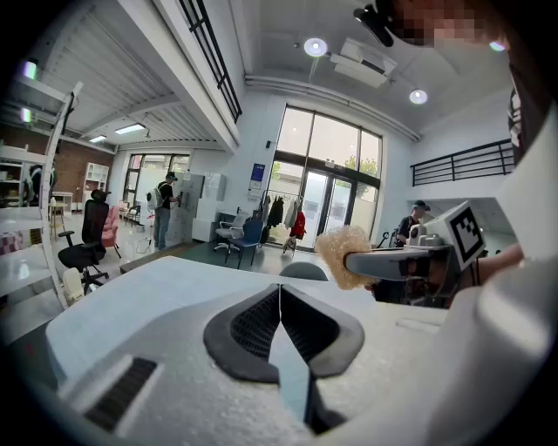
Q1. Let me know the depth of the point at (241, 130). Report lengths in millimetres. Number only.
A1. 3351

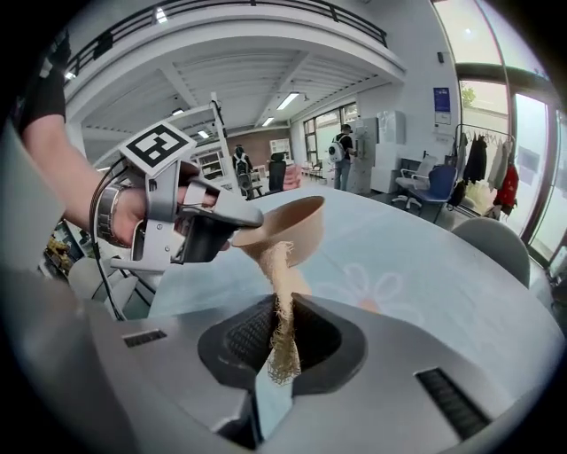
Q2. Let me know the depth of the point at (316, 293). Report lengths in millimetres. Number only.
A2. 184

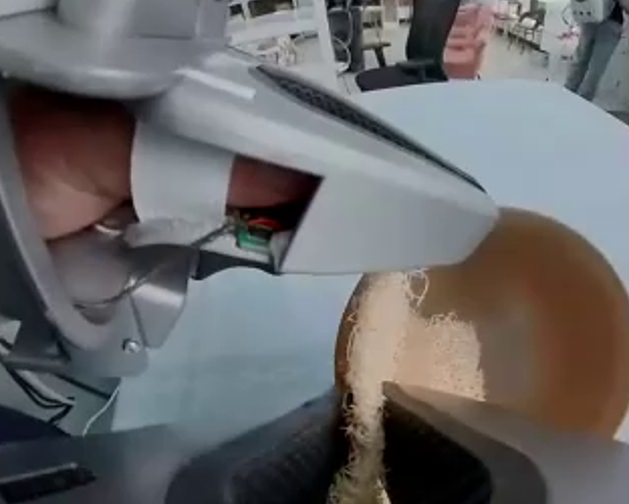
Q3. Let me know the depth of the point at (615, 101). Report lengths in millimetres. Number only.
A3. 1967

